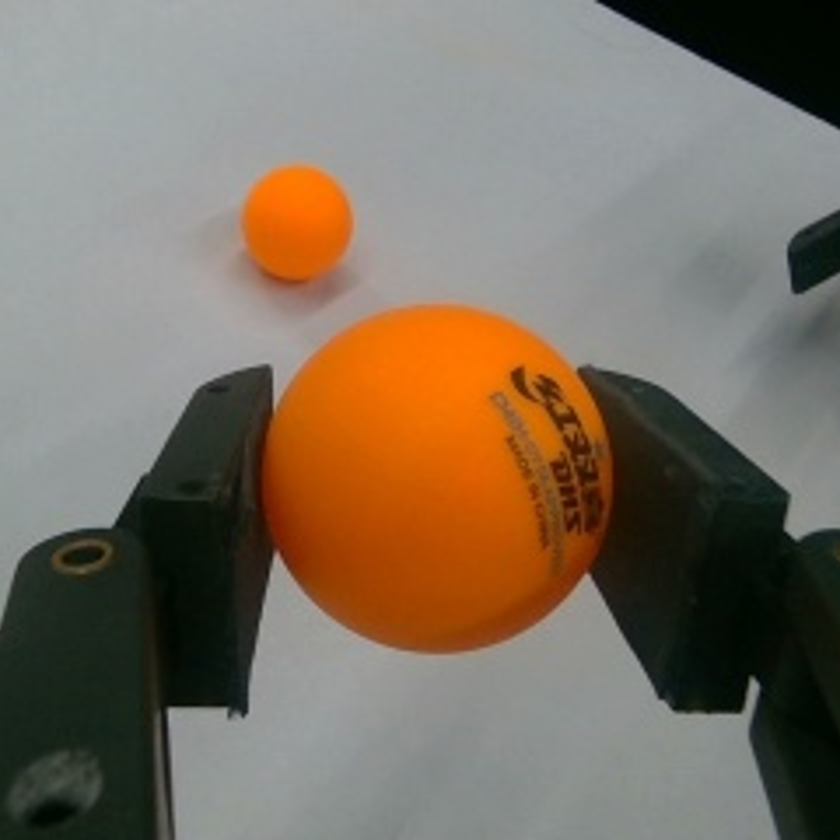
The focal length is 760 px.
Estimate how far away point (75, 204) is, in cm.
29.0
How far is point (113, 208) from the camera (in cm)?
29.2
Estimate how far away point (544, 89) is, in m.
0.407
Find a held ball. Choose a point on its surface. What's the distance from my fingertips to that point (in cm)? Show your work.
Where the fingertips would meet: pixel (414, 433), depth ~ 11.2 cm
Held ball: pixel (299, 222), depth ~ 26.2 cm
Forward = object depth - fingertip depth = 26.2 - 11.2 = 15.0 cm
Right of the fingertips ~ -2.6 cm
Down from the fingertips ~ -7.0 cm
Distance = sqrt(forward**2 + right**2 + down**2) = sqrt(15.0**2 + (-2.6)**2 + (-7.0)**2) = 16.8 cm
